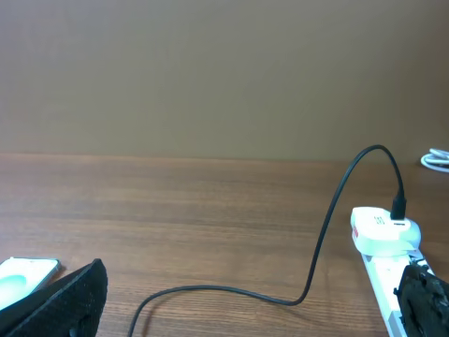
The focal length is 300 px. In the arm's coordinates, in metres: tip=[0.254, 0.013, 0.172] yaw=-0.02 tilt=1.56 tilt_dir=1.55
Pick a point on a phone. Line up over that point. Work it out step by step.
Phone: at (22, 274)
Where the gripper would land: below the image
Error right in the image ≈ -0.254 m
Error up in the image ≈ 0.178 m
Image right, in the arm's axes = (cos(yaw), sin(yaw)) = (cos(-0.02), sin(-0.02)) = (1.000, -0.020)
Image up, in the arm's axes = (-sin(yaw), cos(yaw)) = (0.020, 1.000)
Move = error right × image right + error up × image up = -0.254 × (1.000, -0.020) + 0.178 × (0.020, 1.000) = (-0.250, 0.183) m
Goal = tip + move = (0.254, 0.013) + (-0.250, 0.183) = (0.004, 0.196) m
Length of the move = √((-0.250)² + 0.183²) = 0.310 m
Lined up before the move (within 0.02 m)? 0.310 ≥ 0.02, so no
